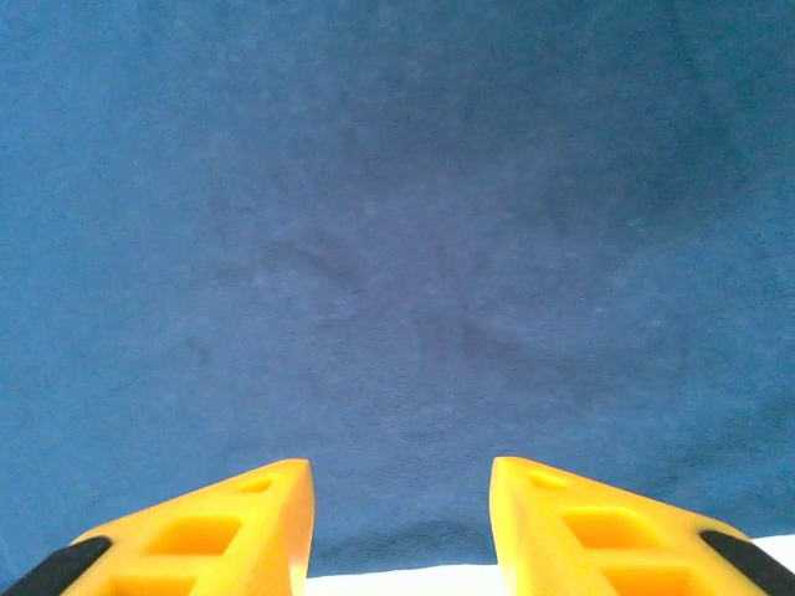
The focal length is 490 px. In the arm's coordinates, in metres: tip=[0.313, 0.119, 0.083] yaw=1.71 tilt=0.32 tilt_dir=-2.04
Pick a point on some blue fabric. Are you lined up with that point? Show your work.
Blue fabric: pixel (395, 242)
Where the gripper would land: (456, 346)
Error right in the picture ≈ -0.019 m
Error up in the picture ≈ 0.034 m
Picture right, in the arm's axes = (cos(yaw), sin(yaw)) = (cos(1.71), sin(1.71)) = (-0.139, 0.990)
Picture up, in the arm's axes = (-sin(yaw), cos(yaw)) = (-0.990, -0.139)
Move = error right × picture right + error up × picture up = -0.019 × (-0.139, 0.990) + 0.034 × (-0.990, -0.139) = (-0.031, -0.024) m
Target = tip + move = (0.313, 0.119) + (-0.031, -0.024) = (0.282, 0.095) m
Length of the move = √((-0.031)² + (-0.024)²) = 0.039 m
Lined up (within 0.02 m)? 0.039 ≥ 0.02, so no
